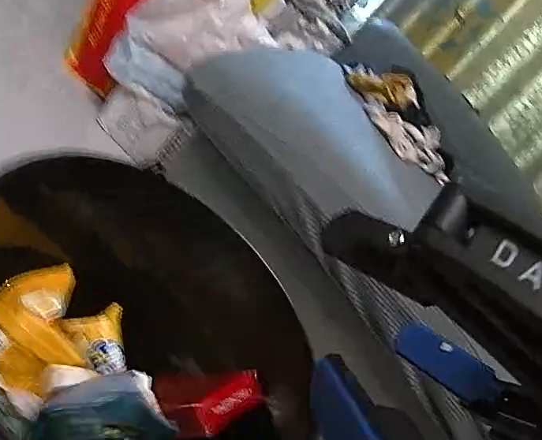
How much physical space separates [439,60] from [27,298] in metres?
1.690

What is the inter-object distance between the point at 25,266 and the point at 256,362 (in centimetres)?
16.5

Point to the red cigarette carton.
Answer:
(212, 398)

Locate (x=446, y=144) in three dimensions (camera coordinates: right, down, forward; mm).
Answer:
(484, -200, 1243)

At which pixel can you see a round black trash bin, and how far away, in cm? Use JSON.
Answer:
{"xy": [181, 279], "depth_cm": 32.4}

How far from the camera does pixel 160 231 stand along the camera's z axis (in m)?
0.311

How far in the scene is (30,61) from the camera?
3.309 feet

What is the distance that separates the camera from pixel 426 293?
0.132 meters

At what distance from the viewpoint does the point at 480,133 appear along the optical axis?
4.236ft

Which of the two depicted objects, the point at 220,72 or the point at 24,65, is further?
the point at 24,65

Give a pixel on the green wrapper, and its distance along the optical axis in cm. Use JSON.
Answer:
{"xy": [106, 426], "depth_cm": 21.7}

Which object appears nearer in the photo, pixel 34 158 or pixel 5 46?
pixel 34 158

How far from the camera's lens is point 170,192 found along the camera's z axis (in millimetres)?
300

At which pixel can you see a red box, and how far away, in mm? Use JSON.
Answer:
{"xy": [117, 20], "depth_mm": 1009}

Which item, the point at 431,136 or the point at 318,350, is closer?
the point at 318,350

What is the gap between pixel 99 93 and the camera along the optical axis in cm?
109.7

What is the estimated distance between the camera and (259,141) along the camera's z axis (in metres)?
0.643

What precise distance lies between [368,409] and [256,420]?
0.211m

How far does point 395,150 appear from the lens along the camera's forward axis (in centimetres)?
96.9

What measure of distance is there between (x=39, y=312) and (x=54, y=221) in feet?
0.208

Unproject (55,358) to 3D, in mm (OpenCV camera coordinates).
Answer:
(-132, 88, 274)
